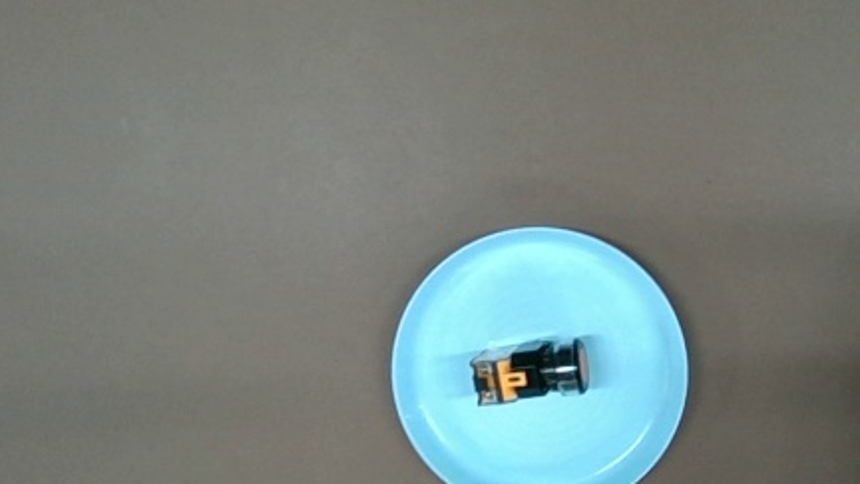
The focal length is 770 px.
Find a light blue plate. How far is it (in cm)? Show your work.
Location: (554, 455)
Opposite edges: (393, 371), (687, 371)
Size in pixels = 687 - 393 = 294 px
Physical size ≈ 18.5 cm
Distance = focal length × physical size / size in pixels = 770 × 18.5 / 294 = 48.5 cm
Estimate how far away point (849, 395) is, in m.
0.492
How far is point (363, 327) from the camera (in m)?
0.501
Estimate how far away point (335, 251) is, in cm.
49.2
